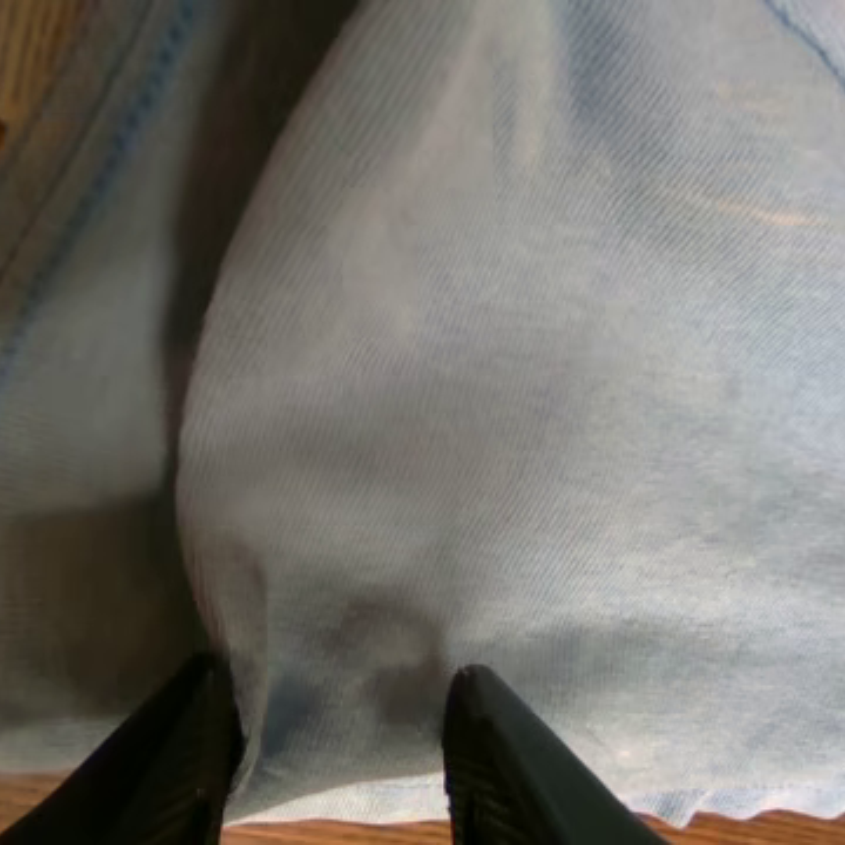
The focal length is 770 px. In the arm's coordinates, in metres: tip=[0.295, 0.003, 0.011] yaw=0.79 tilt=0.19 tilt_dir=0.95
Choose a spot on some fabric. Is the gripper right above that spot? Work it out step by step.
Fabric: pixel (632, 418)
Going straight down, the gripper lands at: (323, 635)
Gap right in the picture: about 0.044 m
Gap up in the picture: about 0.028 m
Picture right, in the arm's axes = (cos(yaw), sin(yaw)) = (cos(0.79), sin(0.79)) = (0.704, 0.710)
Picture up, in the arm's axes = (-sin(yaw), cos(yaw)) = (-0.710, 0.704)
Move = gap right * picture right + gap up * picture up = 0.044 * (0.704, 0.710) + 0.028 * (-0.710, 0.704) = (0.011, 0.051) m
Target = tip + move = (0.295, 0.003) + (0.011, 0.051) = (0.306, 0.054) m
Distance to move = sqrt(0.011^2 + 0.051^2) = 0.052 m
Lined up (within 0.02 m)? 0.052 >= 0.02, so no
